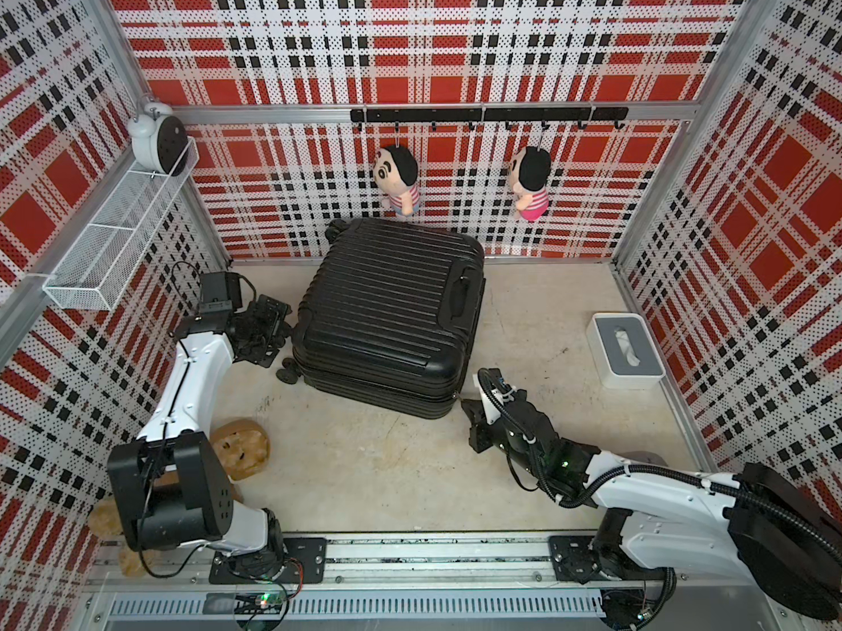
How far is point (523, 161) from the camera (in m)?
0.956
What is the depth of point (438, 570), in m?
0.742
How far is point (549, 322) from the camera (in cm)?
109.8
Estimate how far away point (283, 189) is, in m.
1.099
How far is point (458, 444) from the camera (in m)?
0.888
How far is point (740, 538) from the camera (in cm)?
42.3
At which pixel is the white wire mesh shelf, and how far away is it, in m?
(99, 267), 0.705 m
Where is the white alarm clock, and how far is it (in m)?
(160, 138), 0.795 m
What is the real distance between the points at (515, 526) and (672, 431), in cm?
42.3
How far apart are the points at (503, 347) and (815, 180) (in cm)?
64.4
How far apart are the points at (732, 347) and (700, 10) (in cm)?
65.7
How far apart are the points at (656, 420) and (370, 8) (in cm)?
102.4
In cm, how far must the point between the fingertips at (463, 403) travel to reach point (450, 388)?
4.3
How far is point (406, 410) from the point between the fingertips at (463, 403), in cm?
13.7
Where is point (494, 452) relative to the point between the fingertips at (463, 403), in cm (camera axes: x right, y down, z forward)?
6.9, 11.5, 4.3
